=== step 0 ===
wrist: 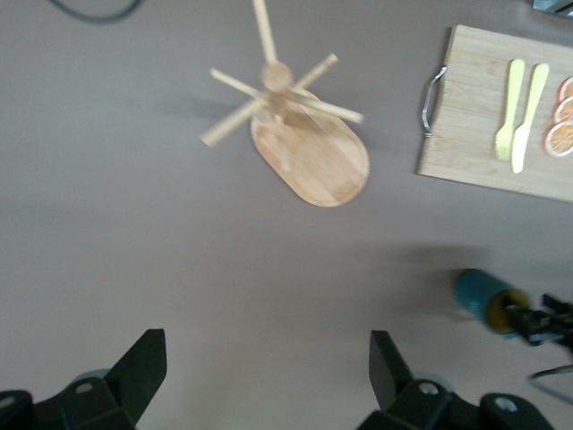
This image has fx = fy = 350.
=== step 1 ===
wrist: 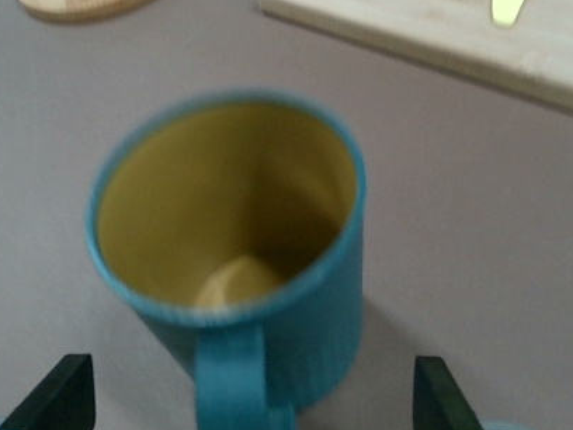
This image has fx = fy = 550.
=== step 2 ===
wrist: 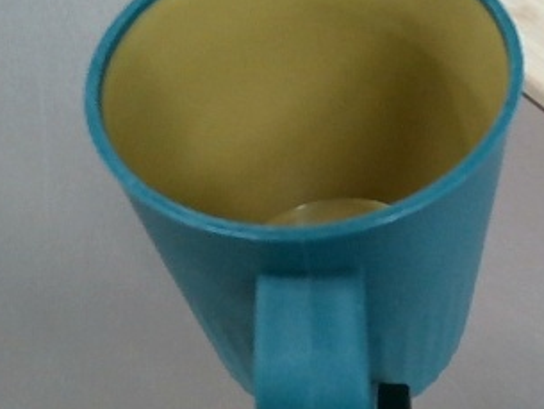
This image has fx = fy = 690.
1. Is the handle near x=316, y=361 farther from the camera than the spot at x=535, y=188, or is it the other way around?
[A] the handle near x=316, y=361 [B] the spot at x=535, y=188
B
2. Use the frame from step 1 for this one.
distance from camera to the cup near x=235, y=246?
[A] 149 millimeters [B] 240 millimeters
B
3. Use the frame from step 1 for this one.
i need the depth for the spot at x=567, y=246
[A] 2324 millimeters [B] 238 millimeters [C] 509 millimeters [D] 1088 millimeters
B
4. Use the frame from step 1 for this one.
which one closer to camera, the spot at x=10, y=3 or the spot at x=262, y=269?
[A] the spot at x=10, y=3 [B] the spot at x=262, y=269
B
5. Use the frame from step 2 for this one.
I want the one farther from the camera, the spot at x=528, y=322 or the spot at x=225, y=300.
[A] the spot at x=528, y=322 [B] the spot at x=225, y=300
A
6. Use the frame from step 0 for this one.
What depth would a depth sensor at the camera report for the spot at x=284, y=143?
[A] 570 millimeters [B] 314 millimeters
A
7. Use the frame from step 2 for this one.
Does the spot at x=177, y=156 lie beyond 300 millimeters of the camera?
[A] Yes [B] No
B
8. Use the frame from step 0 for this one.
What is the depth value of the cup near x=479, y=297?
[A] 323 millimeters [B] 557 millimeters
B
